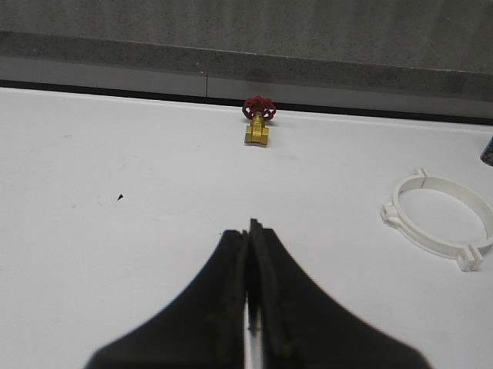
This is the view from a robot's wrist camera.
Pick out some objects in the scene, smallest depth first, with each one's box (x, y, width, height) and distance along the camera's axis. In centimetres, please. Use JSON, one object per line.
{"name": "black object", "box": [86, 220, 345, 149], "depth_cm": 6.6}
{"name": "white plastic ring clamp", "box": [381, 168, 112, 103], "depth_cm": 40.8}
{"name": "brass valve with red handle", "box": [243, 95, 34, 50], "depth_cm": 57.8}

